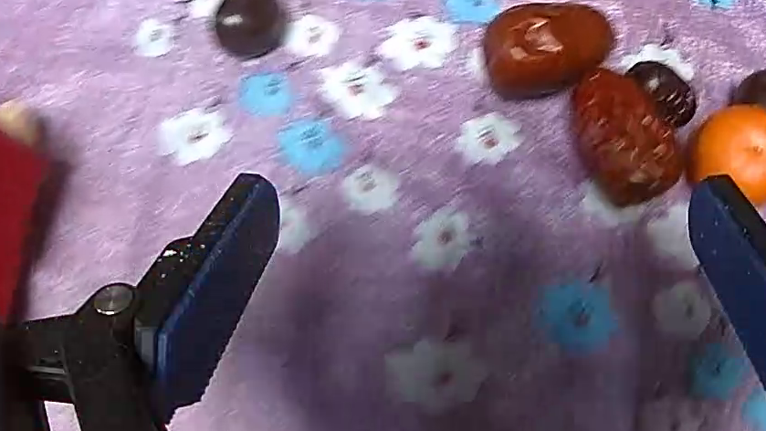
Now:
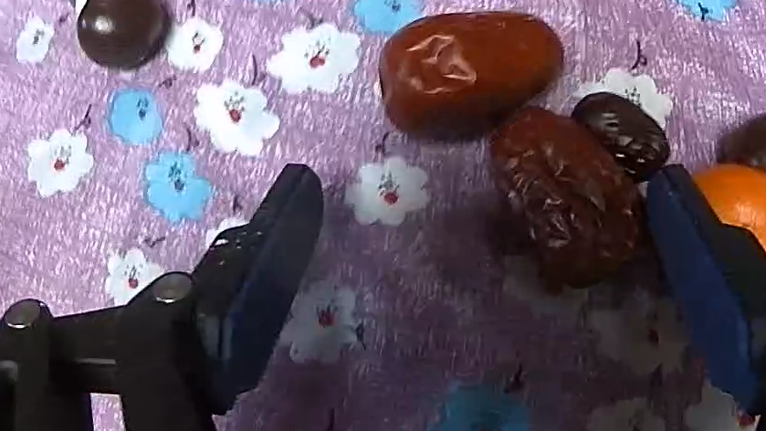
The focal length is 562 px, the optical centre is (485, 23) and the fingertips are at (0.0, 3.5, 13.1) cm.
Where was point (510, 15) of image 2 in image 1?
[577, 5]
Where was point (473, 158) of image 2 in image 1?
[551, 111]
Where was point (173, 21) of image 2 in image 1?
[290, 18]
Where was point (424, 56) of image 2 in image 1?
[523, 33]
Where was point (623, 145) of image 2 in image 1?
[667, 100]
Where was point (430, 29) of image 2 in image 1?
[524, 14]
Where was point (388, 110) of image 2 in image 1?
[489, 77]
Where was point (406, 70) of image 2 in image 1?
[510, 44]
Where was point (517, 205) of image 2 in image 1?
[588, 145]
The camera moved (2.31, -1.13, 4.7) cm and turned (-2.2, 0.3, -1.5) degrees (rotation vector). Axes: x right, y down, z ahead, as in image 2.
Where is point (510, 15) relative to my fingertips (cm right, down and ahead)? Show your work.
Match in image 1: (577, 5)
Lens distortion: small
Corrected for the turn = (577, 5) rotated by (2.2, -0.3, 1.5) degrees = (575, -14)
Parallax in x = 575 - 510 = 65 px
Pixels from centre = 575 - 485 = 90 px
Depth = (focal length * move right - pixels from centre * move ahead) / parallax = (562 * 2.31 - 90 * 4.7) / 65 = (1298.22 - 423) / 65 = 875.22 / 65 = 13.5 cm
Right of the camera = (x - centre x) * depth / focal length = (510 - 485) * 13.5 / 562 = 0.6 cm
Down from the camera = (y - centre y) * depth / focal length = (15 - 23) * 13.5 / 562 = -0.2 cm
Offset = (right, down, depth) - fingertips = (0.6, -0.2, 13.5) - (0.0, 3.5, 13.1) = (0.6, -3.7, 0.4) cm
Between the fingers? no
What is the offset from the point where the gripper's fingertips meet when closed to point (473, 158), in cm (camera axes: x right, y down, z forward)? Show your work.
Match in image 1: (551, 111)
Lens distortion: small
Corrected for the turn = (551, 111) rotated by (2.2, -0.3, 1.5) degrees = (546, 91)
Parallax in x = 546 - 473 = 73 px
Pixels from centre = 546 - 485 = 61 px
Depth = (focal length * move right - pixels from centre * move ahead) / parallax = (562 * 2.31 - 61 * 4.7) / 73 = (1298.22 - 286.7) / 73 = 1011.52 / 73 = 13.9 cm
Right of the camera = (x - centre x) * depth / focal length = (473 - 485) * 13.9 / 562 = -0.3 cm
Down from the camera = (y - centre y) * depth / focal length = (158 - 23) * 13.9 / 562 = 3.3 cm
Offset = (right, down, depth) - fingertips = (-0.3, 3.3, 13.9) - (0.0, 3.5, 13.1) = (-0.3, -0.2, 0.8) cm
Between the fingers? maybe
